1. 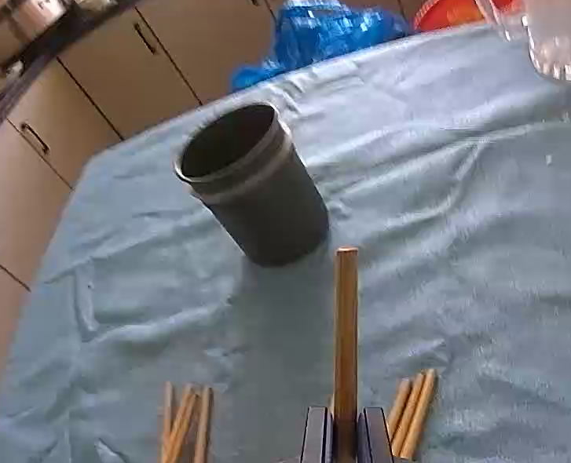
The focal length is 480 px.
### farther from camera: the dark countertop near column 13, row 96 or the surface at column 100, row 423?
the dark countertop near column 13, row 96

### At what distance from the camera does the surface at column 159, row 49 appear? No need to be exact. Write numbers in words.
one hundred forty-eight centimetres

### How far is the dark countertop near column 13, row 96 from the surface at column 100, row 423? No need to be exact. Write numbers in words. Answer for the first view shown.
one hundred twenty-nine centimetres

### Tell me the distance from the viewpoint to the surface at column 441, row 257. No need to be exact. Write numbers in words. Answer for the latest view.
thirty-one centimetres

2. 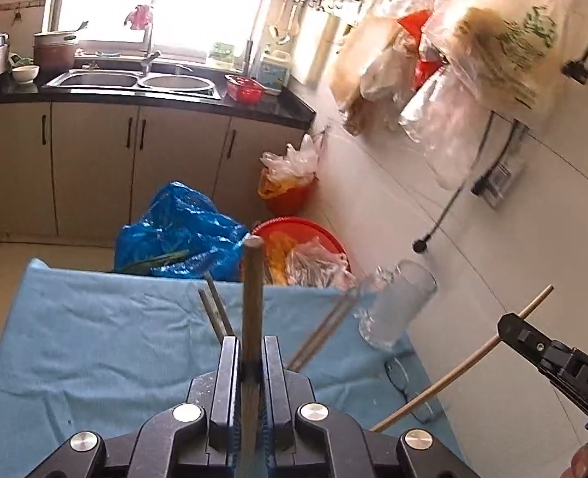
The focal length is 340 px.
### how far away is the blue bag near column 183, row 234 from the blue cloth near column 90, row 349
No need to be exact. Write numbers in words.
forty-nine centimetres

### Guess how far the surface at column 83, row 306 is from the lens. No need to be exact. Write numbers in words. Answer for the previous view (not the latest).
forty-six centimetres

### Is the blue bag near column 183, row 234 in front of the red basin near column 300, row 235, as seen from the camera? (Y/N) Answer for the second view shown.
Y

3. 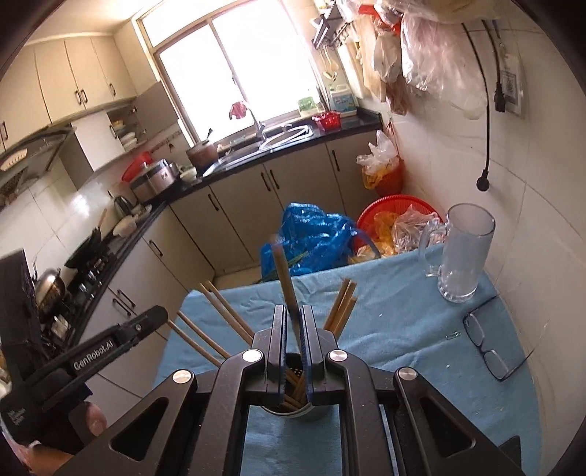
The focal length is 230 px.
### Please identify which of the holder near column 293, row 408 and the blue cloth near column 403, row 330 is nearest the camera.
the holder

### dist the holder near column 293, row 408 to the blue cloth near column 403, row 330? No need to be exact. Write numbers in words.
twenty-one centimetres

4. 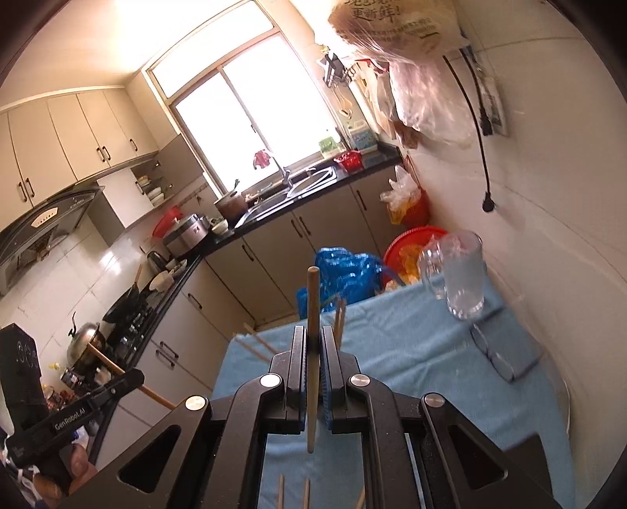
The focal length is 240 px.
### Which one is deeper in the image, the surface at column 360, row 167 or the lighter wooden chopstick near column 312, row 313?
the surface at column 360, row 167

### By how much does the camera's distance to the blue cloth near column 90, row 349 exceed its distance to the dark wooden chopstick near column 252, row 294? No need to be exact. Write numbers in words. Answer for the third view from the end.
twenty-seven centimetres

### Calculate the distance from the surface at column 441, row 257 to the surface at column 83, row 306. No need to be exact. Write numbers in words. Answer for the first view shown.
thirty-five centimetres

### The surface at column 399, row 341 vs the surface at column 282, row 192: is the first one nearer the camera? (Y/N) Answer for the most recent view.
Y

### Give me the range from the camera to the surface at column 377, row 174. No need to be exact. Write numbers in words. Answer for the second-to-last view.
ninety-four centimetres

